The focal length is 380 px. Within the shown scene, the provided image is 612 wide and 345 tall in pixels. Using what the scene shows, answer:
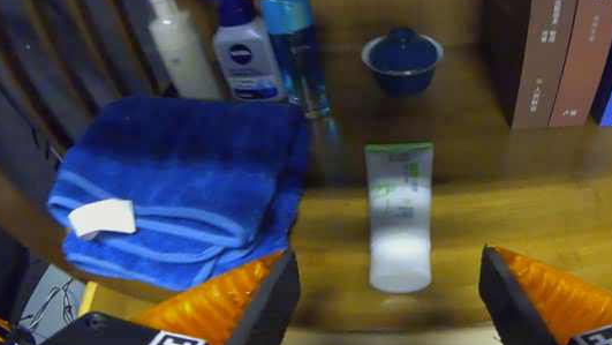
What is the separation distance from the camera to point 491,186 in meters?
0.26

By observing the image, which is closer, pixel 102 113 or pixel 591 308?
pixel 591 308

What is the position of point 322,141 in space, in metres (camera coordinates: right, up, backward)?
(0.014, 0.031, -0.333)

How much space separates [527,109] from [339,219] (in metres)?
0.18

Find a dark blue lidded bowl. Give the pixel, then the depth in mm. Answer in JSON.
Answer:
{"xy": [401, 60], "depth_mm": 314}

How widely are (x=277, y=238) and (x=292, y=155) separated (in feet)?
0.26

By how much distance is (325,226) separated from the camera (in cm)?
27.1

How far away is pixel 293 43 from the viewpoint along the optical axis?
11.37 inches

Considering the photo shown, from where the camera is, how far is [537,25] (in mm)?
206

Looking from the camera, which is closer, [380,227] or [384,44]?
[380,227]

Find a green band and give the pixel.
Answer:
[399, 148]

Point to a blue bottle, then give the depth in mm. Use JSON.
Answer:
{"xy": [295, 45], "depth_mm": 291}

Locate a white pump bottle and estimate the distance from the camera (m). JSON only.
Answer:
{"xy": [176, 34], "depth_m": 0.323}

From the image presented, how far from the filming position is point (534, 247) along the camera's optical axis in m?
0.22

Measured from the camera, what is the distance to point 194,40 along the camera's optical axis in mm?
337

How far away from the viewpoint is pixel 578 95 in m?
0.24

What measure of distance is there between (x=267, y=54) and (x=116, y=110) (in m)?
0.15

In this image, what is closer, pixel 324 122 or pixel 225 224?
pixel 225 224

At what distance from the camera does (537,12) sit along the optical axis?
0.649 ft

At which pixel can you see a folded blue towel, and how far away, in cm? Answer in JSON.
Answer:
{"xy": [179, 186], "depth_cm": 24.2}

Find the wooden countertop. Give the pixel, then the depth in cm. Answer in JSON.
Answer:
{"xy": [565, 193], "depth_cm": 23.3}

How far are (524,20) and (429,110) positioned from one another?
135 mm

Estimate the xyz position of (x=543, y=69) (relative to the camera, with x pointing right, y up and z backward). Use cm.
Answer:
(17.9, 8.5, -23.4)
